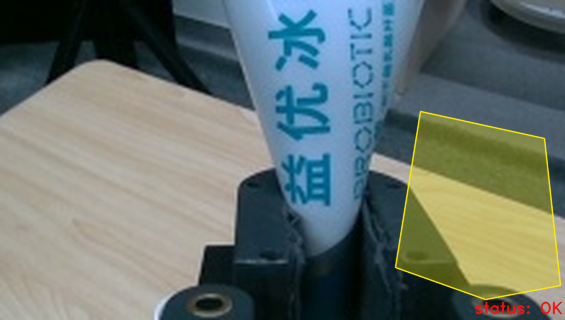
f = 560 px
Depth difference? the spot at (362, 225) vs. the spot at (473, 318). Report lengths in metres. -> 0.024 metres
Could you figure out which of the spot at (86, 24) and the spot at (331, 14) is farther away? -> the spot at (86, 24)
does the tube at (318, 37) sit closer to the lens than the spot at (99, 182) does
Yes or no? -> yes
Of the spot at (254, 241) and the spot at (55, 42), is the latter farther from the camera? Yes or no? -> yes
